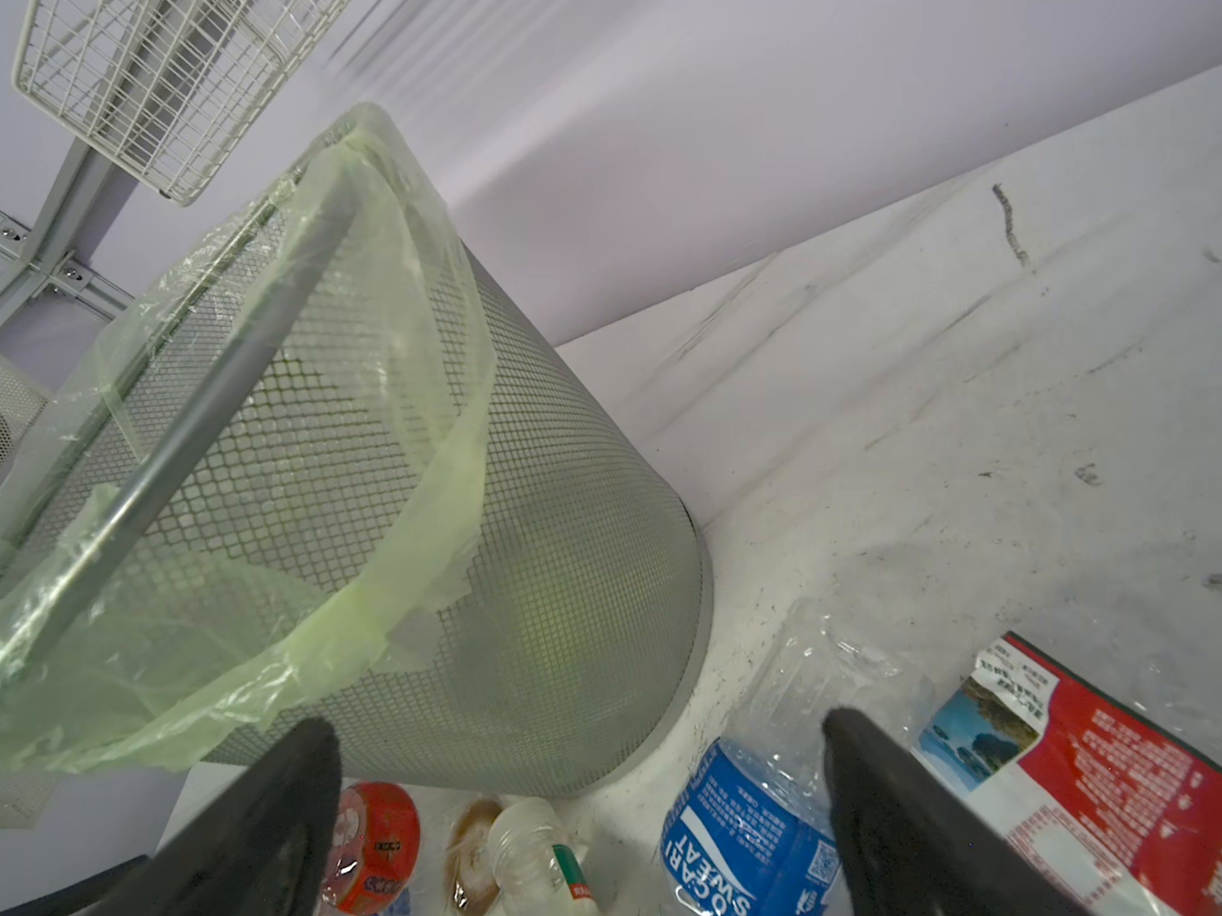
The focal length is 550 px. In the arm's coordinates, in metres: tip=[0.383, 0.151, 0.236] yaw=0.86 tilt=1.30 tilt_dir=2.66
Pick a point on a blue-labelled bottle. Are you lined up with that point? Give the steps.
Blue-labelled bottle: at (749, 841)
Where the gripper would land if it went straight down: (913, 885)
Error right in the image ≈ -0.040 m
Error up in the image ≈ 0.009 m
Image right, in the arm's axes = (cos(yaw), sin(yaw)) = (cos(0.86), sin(0.86)) = (0.652, 0.758)
Image up, in the arm's axes = (-sin(yaw), cos(yaw)) = (-0.758, 0.652)
Move = error right × image right + error up × image up = -0.040 × (0.652, 0.758) + 0.009 × (-0.758, 0.652) = (-0.033, -0.024) m
New position = tip + move = (0.383, 0.151) + (-0.033, -0.024) = (0.350, 0.127) m
Distance to move = √((-0.033)² + (-0.024)²) = 0.041 m
Lined up (within 0.02 m)? 0.041 ≥ 0.02, so no
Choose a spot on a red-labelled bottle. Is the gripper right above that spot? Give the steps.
Red-labelled bottle: at (1095, 766)
Where the gripper would land if it went straight down: (913, 885)
Error right in the image ≈ 0.073 m
Error up in the image ≈ 0.021 m
Image right, in the arm's axes = (cos(yaw), sin(yaw)) = (cos(0.86), sin(0.86)) = (0.652, 0.758)
Image up, in the arm's axes = (-sin(yaw), cos(yaw)) = (-0.758, 0.652)
Move = error right × image right + error up × image up = 0.073 × (0.652, 0.758) + 0.021 × (-0.758, 0.652) = (0.032, 0.069) m
New position = tip + move = (0.383, 0.151) + (0.032, 0.069) = (0.415, 0.220) m
Distance to move = √(0.032² + 0.069²) = 0.076 m
Lined up (within 0.02 m)? 0.076 ≥ 0.02, so no
